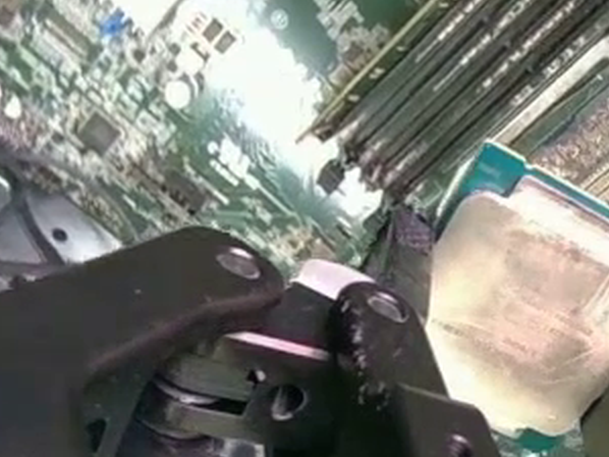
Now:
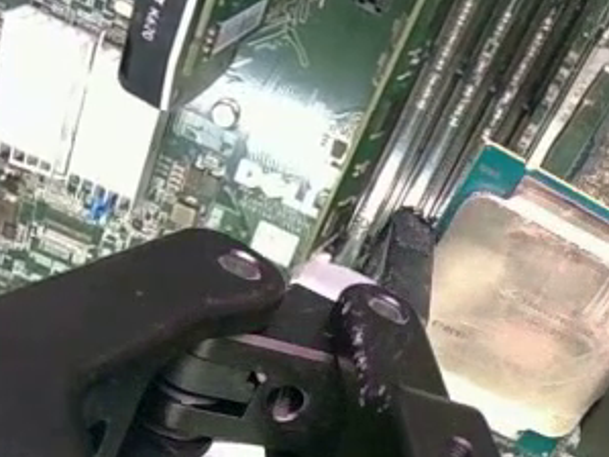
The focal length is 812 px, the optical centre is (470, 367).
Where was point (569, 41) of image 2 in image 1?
[582, 28]
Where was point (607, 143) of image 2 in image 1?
[585, 124]
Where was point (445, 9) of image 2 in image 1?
out of view
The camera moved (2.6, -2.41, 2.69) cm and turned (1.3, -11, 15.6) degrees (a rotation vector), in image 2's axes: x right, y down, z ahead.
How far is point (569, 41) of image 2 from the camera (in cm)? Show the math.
Same point in image 1: (582, 28)
Lens distortion: small
Without the rotation = (582, 28) rotated by (-1.3, 11, -15.6) degrees = (646, -1)
Shift in x = 646 − 569 = 77 px
Pixels from centre = 646 − 470 = 176 px
Depth = (focal length × move right − pixels from centre × move ahead) ÷ shift = (812 × 2.6 − 176 × 2.69) ÷ 77 = (2111.2 − 473.44) ÷ 77 = 1637.76 ÷ 77 = 21.3 cm
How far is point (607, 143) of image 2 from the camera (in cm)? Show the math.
Same point in image 1: (585, 124)
Lens distortion: small
Without the rotation = (585, 124) rotated by (-1.3, 11, -15.6) degrees = (676, 91)
Shift in x = 676 − 607 = 69 px
Pixels from centre = 676 − 470 = 206 px
Depth = (focal length × move right − pixels from centre × move ahead) ÷ shift = (812 × 2.6 − 206 × 2.69) ÷ 69 = (2111.2 − 554.14) ÷ 69 = 1557.06 ÷ 69 = 22.6 cm
